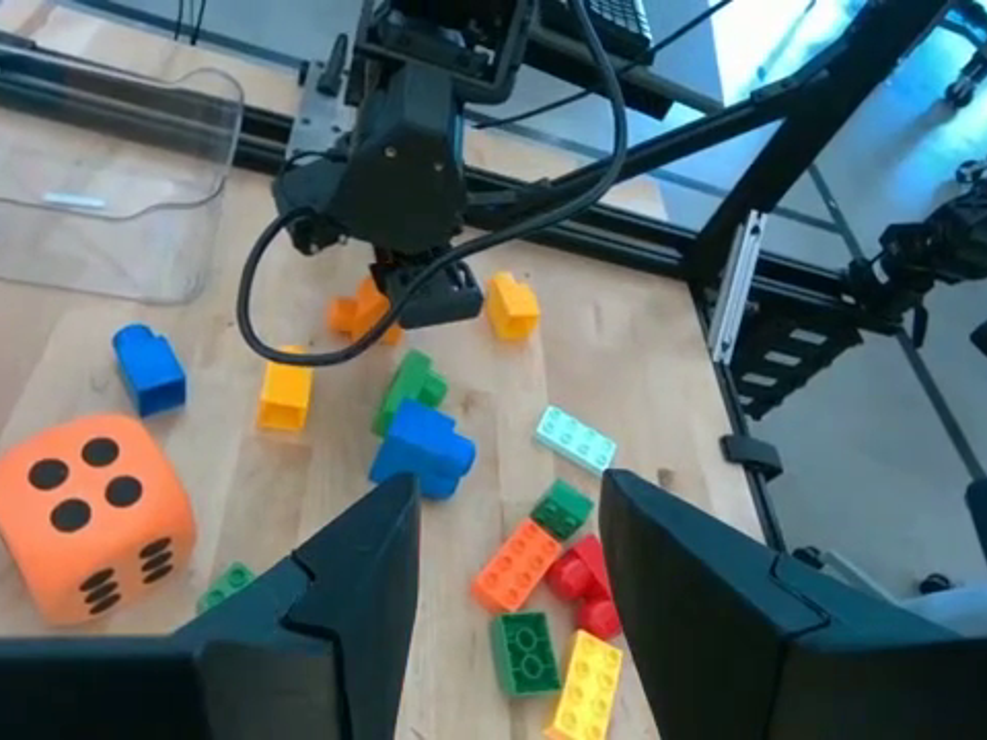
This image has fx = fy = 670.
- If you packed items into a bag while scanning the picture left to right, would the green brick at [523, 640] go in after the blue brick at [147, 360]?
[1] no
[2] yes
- 2
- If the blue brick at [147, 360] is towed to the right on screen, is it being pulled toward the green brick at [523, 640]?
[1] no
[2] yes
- 2
